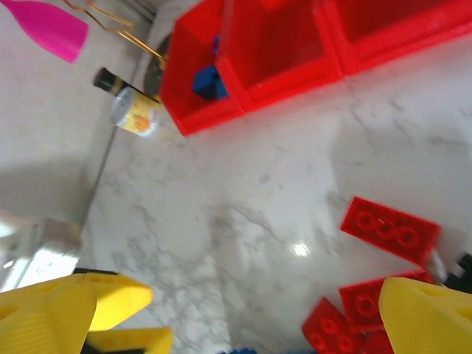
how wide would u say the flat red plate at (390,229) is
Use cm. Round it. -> approximately 3 cm
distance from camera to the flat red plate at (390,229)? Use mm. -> approximately 220 mm
